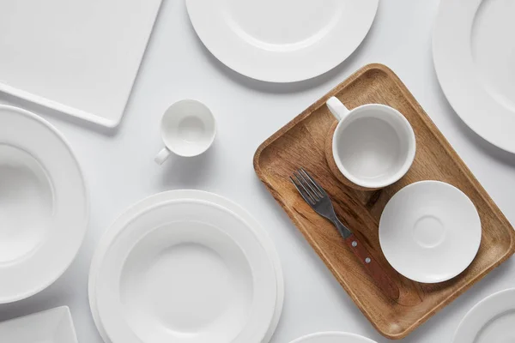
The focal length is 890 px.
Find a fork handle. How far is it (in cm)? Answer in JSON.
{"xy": [372, 267], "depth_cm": 110.8}
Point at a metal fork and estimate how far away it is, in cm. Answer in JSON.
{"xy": [347, 234], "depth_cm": 110.3}
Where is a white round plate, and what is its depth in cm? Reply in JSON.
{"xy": [430, 231], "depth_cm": 111.2}
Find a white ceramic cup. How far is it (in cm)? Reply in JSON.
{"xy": [372, 144], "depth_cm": 108.8}
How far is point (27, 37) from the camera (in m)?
1.133
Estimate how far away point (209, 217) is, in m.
1.078
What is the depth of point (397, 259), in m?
1.108
